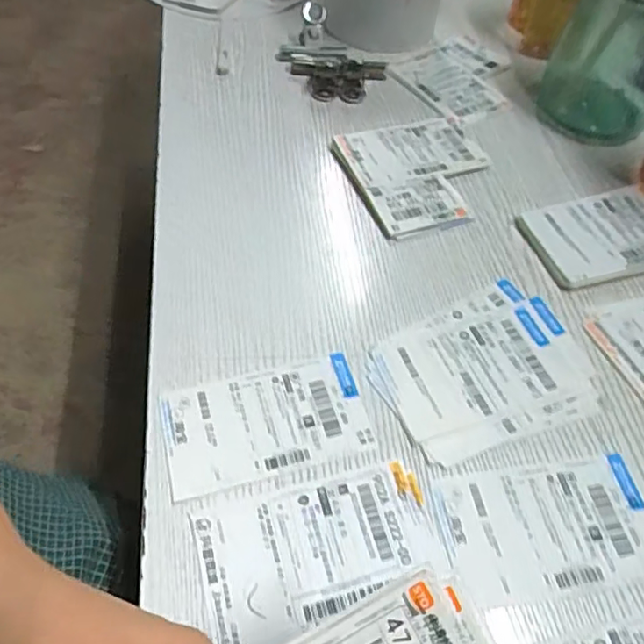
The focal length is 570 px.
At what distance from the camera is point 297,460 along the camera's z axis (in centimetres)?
35.7

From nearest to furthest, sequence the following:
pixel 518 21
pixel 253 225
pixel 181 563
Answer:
pixel 181 563 < pixel 253 225 < pixel 518 21

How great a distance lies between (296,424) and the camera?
0.371m

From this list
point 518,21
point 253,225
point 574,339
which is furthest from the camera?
point 518,21

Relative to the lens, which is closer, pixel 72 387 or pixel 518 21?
pixel 518 21

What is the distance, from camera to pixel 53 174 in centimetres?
150.0

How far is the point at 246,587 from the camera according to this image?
1.020 feet

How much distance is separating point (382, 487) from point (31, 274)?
3.862 feet

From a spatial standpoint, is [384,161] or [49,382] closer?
[384,161]

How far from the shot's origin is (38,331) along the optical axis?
3.857ft

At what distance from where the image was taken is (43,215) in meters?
1.389

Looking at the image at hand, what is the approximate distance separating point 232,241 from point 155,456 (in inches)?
7.71

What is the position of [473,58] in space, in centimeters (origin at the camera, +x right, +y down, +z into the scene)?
(17.3, -30.1, 64.8)

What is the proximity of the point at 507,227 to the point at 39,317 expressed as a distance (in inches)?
40.64

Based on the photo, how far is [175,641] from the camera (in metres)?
0.206

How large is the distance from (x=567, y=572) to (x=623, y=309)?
0.215 meters

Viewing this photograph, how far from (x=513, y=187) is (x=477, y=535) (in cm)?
33.0

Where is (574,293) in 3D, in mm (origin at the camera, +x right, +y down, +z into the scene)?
(199, -23, 449)

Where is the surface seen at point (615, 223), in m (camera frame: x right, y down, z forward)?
(0.254, -0.085, 0.490)

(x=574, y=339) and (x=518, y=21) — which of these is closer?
(x=574, y=339)

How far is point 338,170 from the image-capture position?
1.730 feet

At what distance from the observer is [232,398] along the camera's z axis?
38.0cm

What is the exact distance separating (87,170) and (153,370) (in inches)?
53.34
